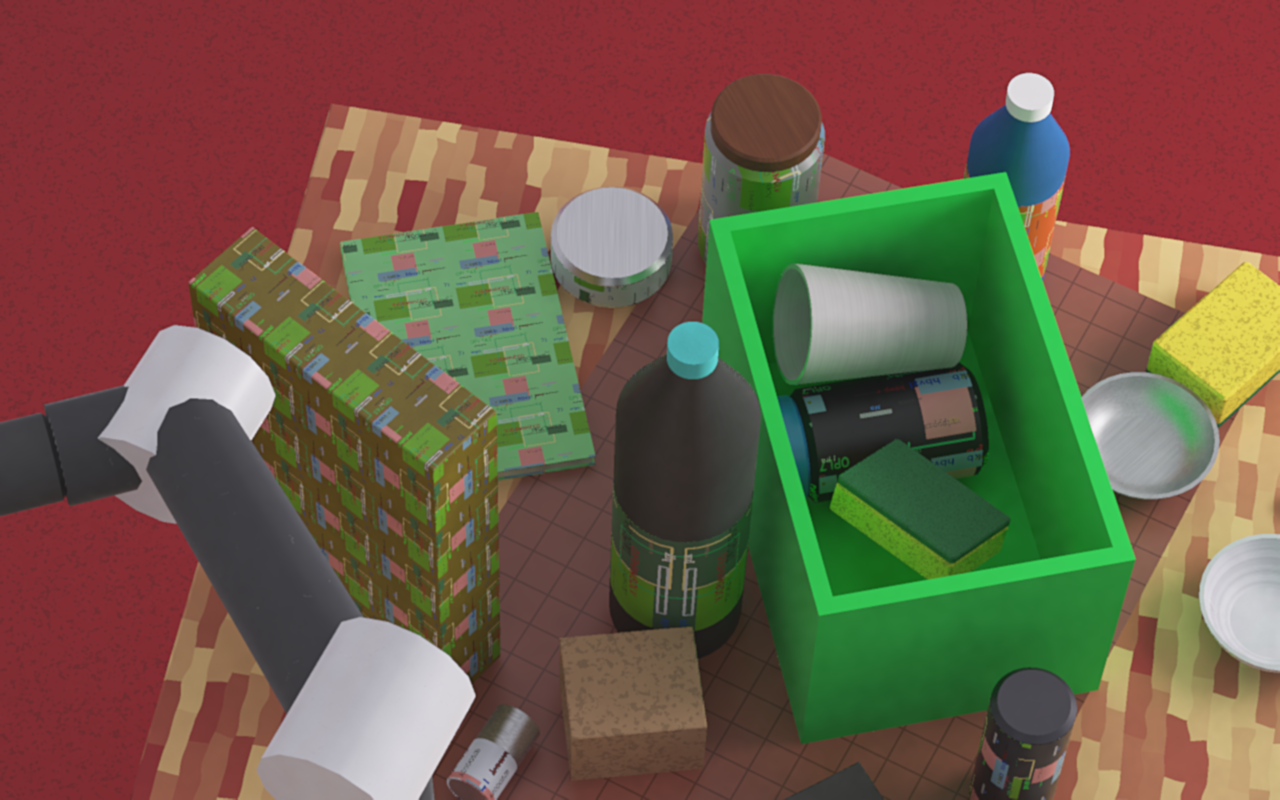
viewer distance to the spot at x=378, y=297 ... 2.44 metres
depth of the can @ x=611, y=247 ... 2.44 metres
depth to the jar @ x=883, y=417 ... 2.32 metres
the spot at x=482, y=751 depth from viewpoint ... 2.23 metres
